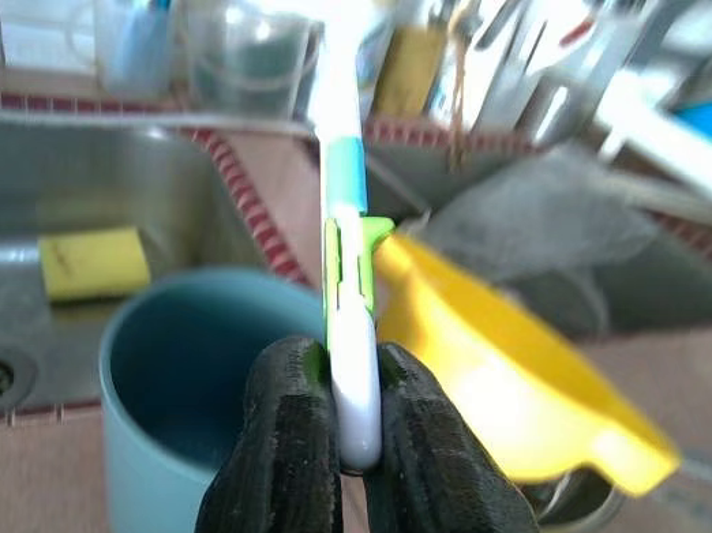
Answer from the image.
(1) Would you say the yellow sponge at (x=86, y=265) is wider than 40 mm?
Solution: yes
(2) Which has more distance from the camera: the cup at (x=205, y=333) or the yellow sponge at (x=86, y=265)?
Solution: the yellow sponge
